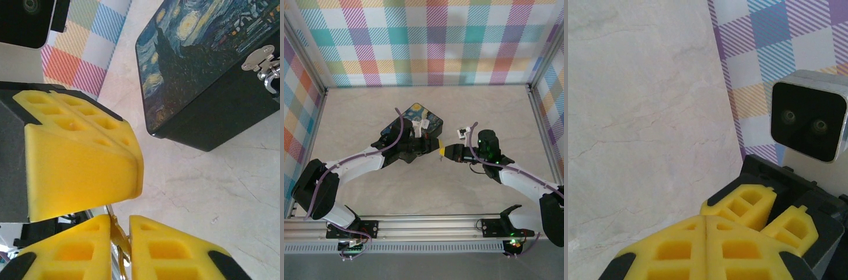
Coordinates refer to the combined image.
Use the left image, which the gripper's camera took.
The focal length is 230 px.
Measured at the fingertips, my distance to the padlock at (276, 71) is 0.165m.
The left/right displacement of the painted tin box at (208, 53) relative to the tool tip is 0.076m right.
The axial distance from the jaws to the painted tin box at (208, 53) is 0.142m.
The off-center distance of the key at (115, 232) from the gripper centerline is 0.002m left.
